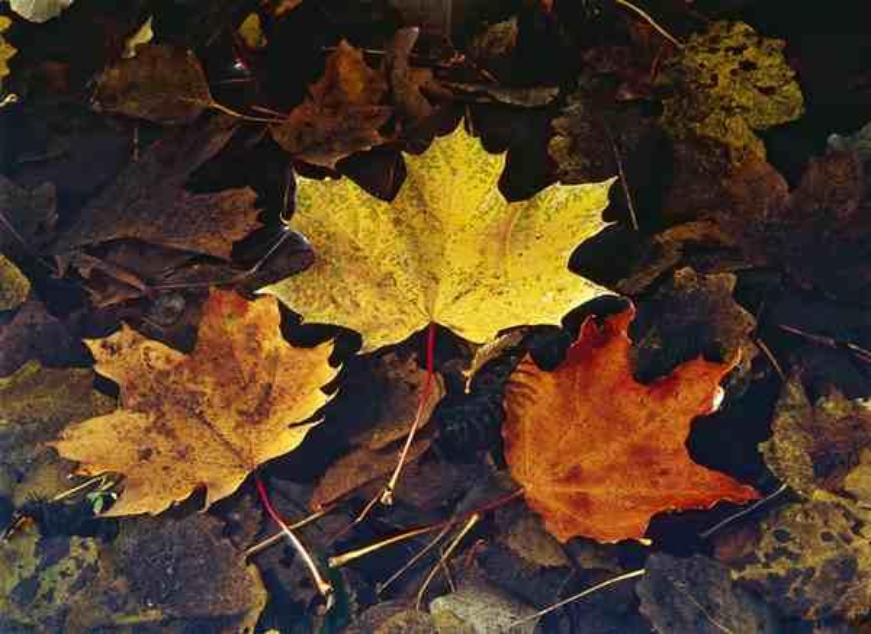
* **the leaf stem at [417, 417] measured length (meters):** 0.069
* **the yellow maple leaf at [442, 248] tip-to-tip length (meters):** 0.124
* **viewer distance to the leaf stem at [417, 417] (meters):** 0.484
